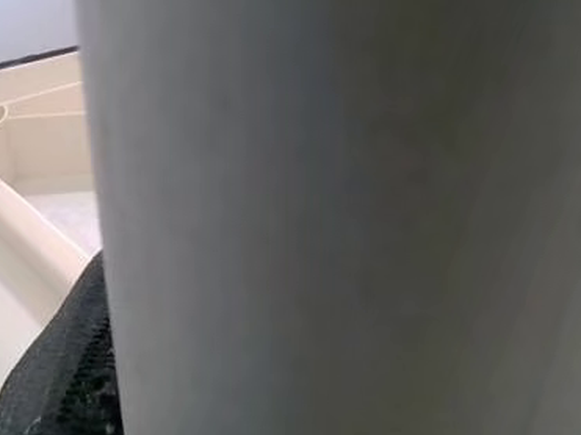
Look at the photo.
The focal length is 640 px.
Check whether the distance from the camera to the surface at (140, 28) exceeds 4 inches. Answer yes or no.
no
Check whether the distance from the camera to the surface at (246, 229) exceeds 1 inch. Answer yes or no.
yes
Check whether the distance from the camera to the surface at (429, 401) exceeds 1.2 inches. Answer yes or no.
yes
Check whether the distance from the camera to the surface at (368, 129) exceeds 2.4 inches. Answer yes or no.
no
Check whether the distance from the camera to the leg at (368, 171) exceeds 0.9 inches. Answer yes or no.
yes
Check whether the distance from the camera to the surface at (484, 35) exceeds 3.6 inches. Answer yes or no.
no
